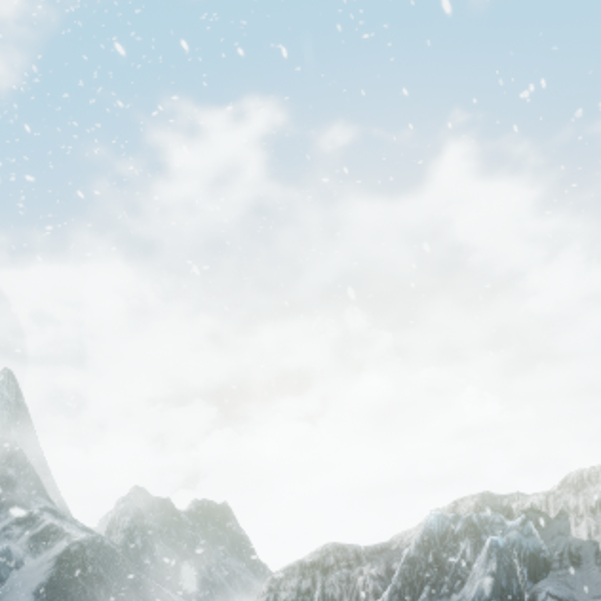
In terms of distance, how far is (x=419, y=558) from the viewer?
19.6 metres

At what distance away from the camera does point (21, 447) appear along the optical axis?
66.1 meters

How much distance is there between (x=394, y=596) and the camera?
18434mm

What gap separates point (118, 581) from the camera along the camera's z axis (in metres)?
42.9

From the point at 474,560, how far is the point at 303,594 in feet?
26.9

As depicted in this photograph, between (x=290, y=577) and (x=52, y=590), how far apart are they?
81.6 feet

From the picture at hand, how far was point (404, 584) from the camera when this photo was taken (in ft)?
61.5

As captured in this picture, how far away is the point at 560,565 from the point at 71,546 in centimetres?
3819

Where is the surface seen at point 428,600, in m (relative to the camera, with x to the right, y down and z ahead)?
(4.10, 9.68, 17.68)

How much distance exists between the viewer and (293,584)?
935 inches

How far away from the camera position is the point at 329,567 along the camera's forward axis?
23806mm

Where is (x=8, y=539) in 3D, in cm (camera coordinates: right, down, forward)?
(-2319, 1976, 4828)

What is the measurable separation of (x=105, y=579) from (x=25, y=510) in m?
14.9

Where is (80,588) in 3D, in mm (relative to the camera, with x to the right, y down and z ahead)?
(-15118, 20443, 40742)

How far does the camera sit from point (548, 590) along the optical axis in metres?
15.6

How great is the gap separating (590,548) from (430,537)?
5400mm

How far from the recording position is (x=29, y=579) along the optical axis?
1663 inches
